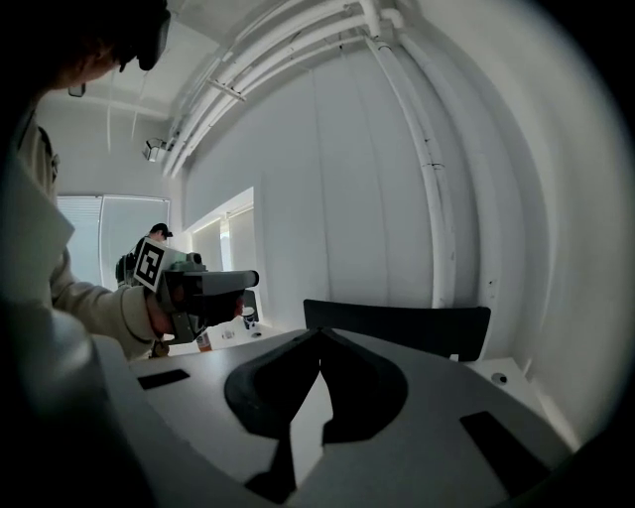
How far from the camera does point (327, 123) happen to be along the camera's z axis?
74.4 cm

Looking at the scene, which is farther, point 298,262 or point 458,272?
point 298,262

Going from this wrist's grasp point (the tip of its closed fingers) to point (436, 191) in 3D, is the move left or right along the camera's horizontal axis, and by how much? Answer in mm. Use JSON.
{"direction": "right", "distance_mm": 450}

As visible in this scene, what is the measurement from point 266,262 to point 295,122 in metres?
1.05

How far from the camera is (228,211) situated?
153.5 centimetres

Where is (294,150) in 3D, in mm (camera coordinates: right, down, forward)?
(-170, -705, 873)

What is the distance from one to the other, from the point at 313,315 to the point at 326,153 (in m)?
0.90

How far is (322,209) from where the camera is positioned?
2.630 feet

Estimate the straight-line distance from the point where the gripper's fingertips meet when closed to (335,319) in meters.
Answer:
0.62

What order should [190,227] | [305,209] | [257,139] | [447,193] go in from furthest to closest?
1. [190,227]
2. [257,139]
3. [305,209]
4. [447,193]

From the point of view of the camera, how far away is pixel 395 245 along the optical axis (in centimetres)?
63.7

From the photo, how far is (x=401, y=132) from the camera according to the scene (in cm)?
56.2

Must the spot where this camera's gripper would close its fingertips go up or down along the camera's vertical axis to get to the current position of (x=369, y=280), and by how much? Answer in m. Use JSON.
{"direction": "down", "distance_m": 0.068}

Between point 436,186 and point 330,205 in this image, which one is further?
point 330,205

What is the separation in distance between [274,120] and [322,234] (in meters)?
1.09

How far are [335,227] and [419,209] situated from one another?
1.346 feet

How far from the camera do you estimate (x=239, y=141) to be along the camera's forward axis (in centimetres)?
120.2

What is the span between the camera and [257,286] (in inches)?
44.14

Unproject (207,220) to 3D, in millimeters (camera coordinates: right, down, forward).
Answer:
(-1534, -477, 1747)

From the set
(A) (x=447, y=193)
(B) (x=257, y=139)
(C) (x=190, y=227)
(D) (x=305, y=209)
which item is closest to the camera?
(A) (x=447, y=193)

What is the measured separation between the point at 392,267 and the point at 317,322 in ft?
1.50

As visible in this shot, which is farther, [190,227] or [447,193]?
[190,227]

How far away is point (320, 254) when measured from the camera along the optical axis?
824 mm

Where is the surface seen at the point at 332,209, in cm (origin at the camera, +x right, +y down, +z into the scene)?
(7.1, -24.3, 77.5)

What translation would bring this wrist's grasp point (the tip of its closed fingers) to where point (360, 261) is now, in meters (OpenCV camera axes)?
(0.210, -0.023, 0.616)

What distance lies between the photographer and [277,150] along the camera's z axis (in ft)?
3.11

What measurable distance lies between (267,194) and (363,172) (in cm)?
68.4
